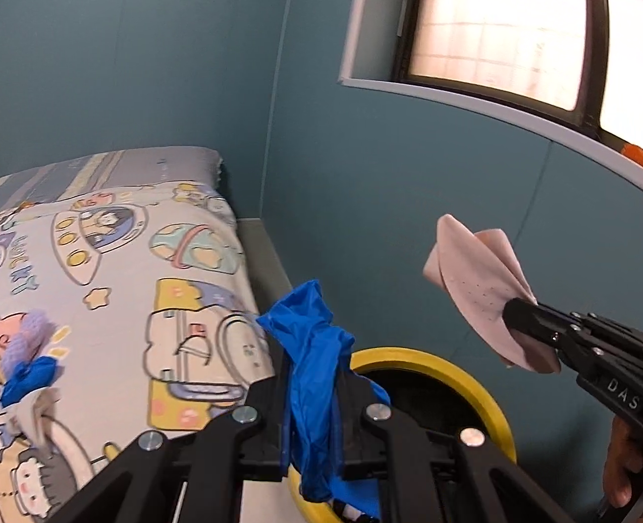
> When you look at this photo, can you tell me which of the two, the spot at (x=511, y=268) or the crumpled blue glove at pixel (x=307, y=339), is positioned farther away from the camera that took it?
The spot at (x=511, y=268).
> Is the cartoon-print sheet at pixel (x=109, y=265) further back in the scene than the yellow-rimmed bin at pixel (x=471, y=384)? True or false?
True.
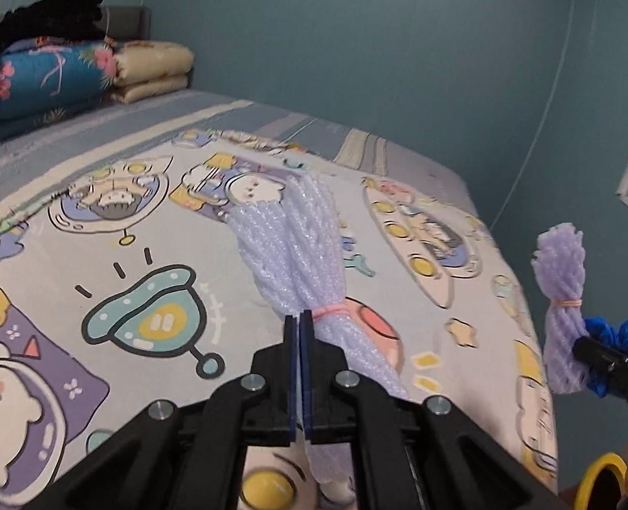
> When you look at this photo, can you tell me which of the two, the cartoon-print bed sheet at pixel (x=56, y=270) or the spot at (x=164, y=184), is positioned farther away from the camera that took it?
The spot at (x=164, y=184).
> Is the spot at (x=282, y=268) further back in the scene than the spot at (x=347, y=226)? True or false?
False.
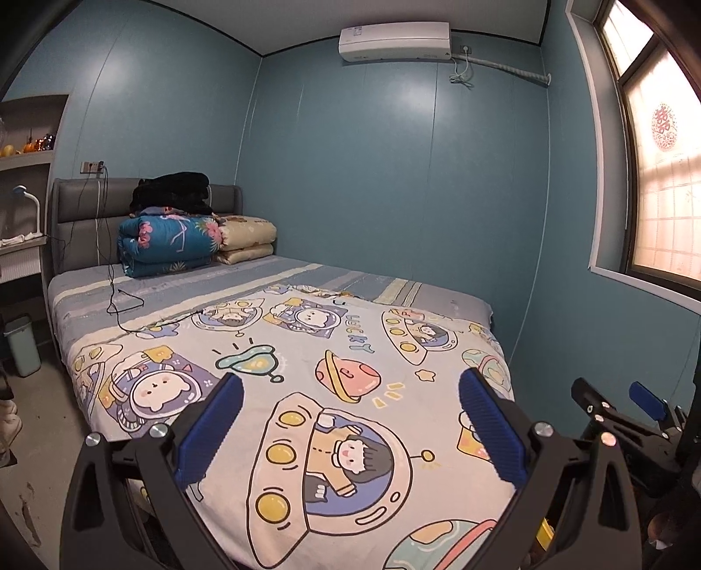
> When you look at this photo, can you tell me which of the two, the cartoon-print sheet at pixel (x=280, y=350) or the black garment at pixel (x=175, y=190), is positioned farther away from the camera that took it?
The black garment.
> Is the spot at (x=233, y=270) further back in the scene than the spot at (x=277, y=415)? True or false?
True.
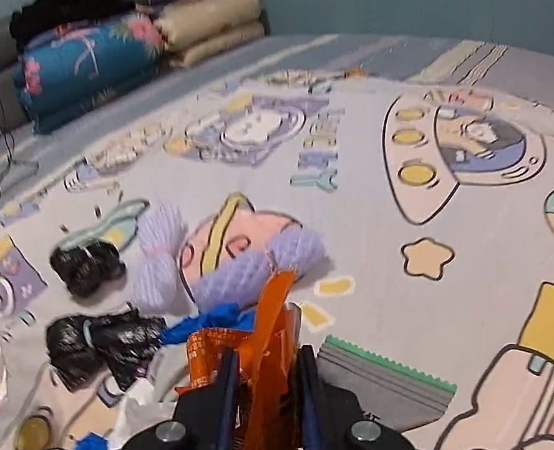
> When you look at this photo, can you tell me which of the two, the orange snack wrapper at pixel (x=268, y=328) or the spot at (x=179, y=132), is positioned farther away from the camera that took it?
The spot at (x=179, y=132).
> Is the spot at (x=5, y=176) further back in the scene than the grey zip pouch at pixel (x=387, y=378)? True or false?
True.
